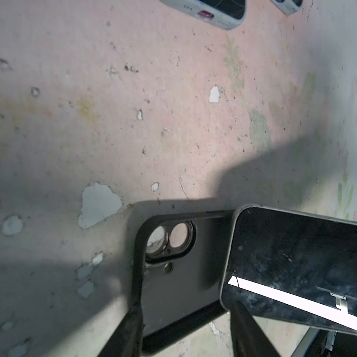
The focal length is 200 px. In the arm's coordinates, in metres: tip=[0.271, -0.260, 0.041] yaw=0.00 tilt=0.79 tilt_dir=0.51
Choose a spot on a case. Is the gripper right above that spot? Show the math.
Case: at (186, 278)
Where the gripper would land: (152, 286)
Offset right in the picture ~ 0.024 m
Offset up in the picture ~ -0.004 m
Picture right, in the arm's axes = (cos(yaw), sin(yaw)) = (cos(0.00), sin(0.00)) = (1.000, 0.000)
Picture up, in the arm's axes = (-sin(yaw), cos(yaw)) = (0.000, 1.000)
Move = offset right * picture right + offset up * picture up = 0.024 * (1.000, 0.000) + (-0.004) * (0.000, 1.000) = (0.024, -0.004) m
New position = tip + move = (0.271, -0.260) + (0.024, -0.004) = (0.295, -0.264) m
Distance to move = sqrt(0.024**2 + (-0.004)**2) = 0.024 m
Lined up (within 0.02 m)? 0.024 >= 0.02, so no
